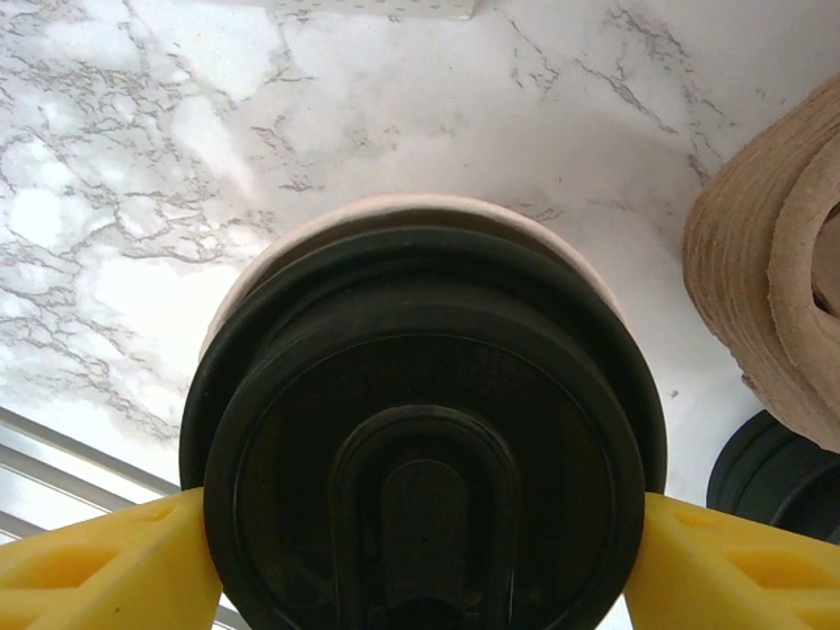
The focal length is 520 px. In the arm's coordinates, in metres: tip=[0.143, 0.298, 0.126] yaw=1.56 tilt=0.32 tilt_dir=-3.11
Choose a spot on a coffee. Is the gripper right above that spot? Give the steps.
Coffee: pixel (423, 433)
Spot straight below the gripper: (422, 515)
Gap right in the picture ≈ 0.001 m
Gap up in the picture ≈ 0.020 m
Picture right, in the arm's axes = (cos(yaw), sin(yaw)) = (cos(1.56), sin(1.56)) = (0.011, 1.000)
Picture up, in the arm's axes = (-sin(yaw), cos(yaw)) = (-1.000, 0.011)
Move = gap right · picture right + gap up · picture up = 0.001 · (0.011, 1.000) + 0.020 · (-1.000, 0.011) = (-0.020, 0.001) m
Goal = tip + move = (0.143, 0.298) + (-0.020, 0.001) = (0.123, 0.299) m
Distance to move = √((-0.020)² + 0.001²) = 0.02002 m
Lined up (within 0.02 m)? 0.02002 ≥ 0.02, so no
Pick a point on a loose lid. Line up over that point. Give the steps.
Loose lid: pixel (777, 475)
Spot straight below the gripper: (422, 515)
Gap right in the picture ≈ 0.128 m
Gap up in the picture ≈ -0.034 m, ignoring height (the point only appears above the landing spot because of the viewpoint)
Picture right, in the arm's axes = (cos(yaw), sin(yaw)) = (cos(1.56), sin(1.56)) = (0.011, 1.000)
Picture up, in the arm's axes = (-sin(yaw), cos(yaw)) = (-1.000, 0.011)
Move = gap right · picture right + gap up · picture up = 0.128 · (0.011, 1.000) + (-0.034) · (-1.000, 0.011) = (0.035, 0.128) m
Goal = tip + move = (0.143, 0.298) + (0.035, 0.128) = (0.178, 0.426) m
Distance to move = √(0.035² + 0.128²) = 0.133 m
Lined up already (within 0.02 m)? 0.133 ≥ 0.02, so no
